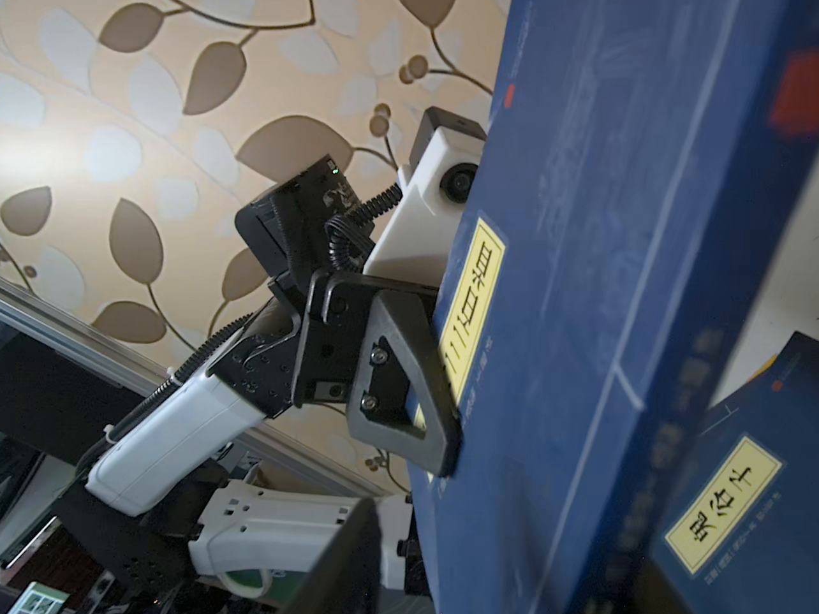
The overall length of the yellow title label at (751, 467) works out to 4 in.
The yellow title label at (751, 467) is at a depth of 12 in.
